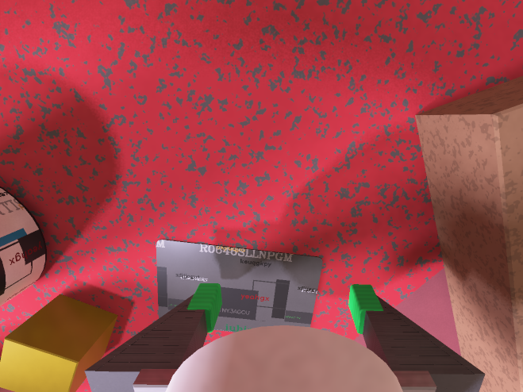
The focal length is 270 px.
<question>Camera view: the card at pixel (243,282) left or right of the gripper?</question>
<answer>Left.</answer>
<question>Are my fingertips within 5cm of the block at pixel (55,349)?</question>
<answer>No.</answer>
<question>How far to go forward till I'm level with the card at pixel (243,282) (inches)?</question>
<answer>Roughly 0.6in.</answer>
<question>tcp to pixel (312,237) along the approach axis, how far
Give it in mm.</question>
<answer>Roughly 17mm.</answer>
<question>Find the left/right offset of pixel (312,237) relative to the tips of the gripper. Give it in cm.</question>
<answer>Right: 1.4cm.</answer>
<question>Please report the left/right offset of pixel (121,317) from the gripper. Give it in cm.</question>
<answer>Left: 9.3cm.</answer>
